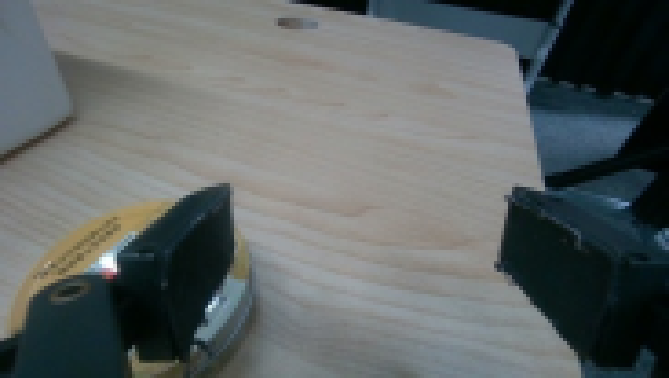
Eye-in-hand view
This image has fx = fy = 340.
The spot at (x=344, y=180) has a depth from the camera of 194 millimetres.
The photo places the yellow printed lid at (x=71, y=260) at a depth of 113 millimetres.
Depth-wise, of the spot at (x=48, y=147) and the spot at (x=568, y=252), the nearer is the spot at (x=568, y=252).
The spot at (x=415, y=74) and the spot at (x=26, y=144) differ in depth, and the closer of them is the spot at (x=26, y=144).
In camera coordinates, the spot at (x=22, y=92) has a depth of 175 millimetres.
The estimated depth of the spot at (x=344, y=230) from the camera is 166 millimetres.
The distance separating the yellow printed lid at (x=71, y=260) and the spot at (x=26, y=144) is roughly 126 millimetres.
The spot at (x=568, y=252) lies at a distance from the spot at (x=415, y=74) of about 273 millimetres.
